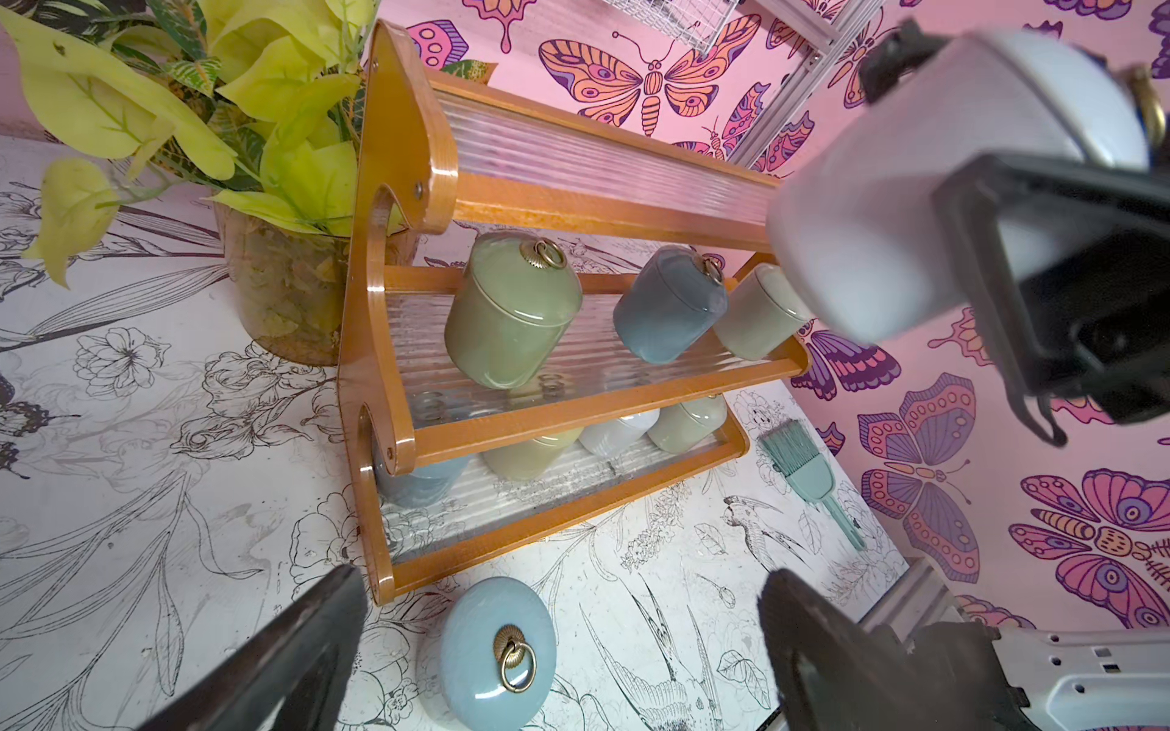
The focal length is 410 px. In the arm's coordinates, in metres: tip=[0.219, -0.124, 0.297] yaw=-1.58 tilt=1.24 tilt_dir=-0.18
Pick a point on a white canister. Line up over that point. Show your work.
White canister: pixel (607, 440)
Spot straight below the gripper: (389, 697)
Gap right in the picture ≈ 0.159 m
Gap up in the picture ≈ 0.206 m
Picture right, in the arm's axes = (cos(yaw), sin(yaw)) = (cos(-1.58), sin(-1.58)) = (-0.009, -1.000)
Picture up, in the arm's axes = (-sin(yaw), cos(yaw)) = (1.000, -0.009)
Move = gap right × picture right + gap up × picture up = 0.159 × (-0.009, -1.000) + 0.206 × (1.000, -0.009) = (0.205, -0.161) m
Target = tip + move = (0.219, -0.124) + (0.205, -0.161) = (0.424, -0.285) m
Length of the move = √(0.205² + (-0.161)²) = 0.261 m
Lined up before the move (within 0.02 m)? 0.261 ≥ 0.02, so no
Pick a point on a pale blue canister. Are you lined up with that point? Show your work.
Pale blue canister: pixel (672, 303)
Spot straight below the gripper: (389, 697)
Gap right in the picture ≈ 0.125 m
Gap up in the picture ≈ 0.223 m
Picture right, in the arm's axes = (cos(yaw), sin(yaw)) = (cos(-1.58), sin(-1.58)) = (-0.009, -1.000)
Picture up, in the arm's axes = (-sin(yaw), cos(yaw)) = (1.000, -0.009)
Move = gap right × picture right + gap up × picture up = 0.125 × (-0.009, -1.000) + 0.223 × (1.000, -0.009) = (0.222, -0.127) m
Target = tip + move = (0.219, -0.124) + (0.222, -0.127) = (0.441, -0.251) m
Length of the move = √(0.222² + (-0.127)²) = 0.256 m
Lined up (within 0.02 m)? 0.256 ≥ 0.02, so no
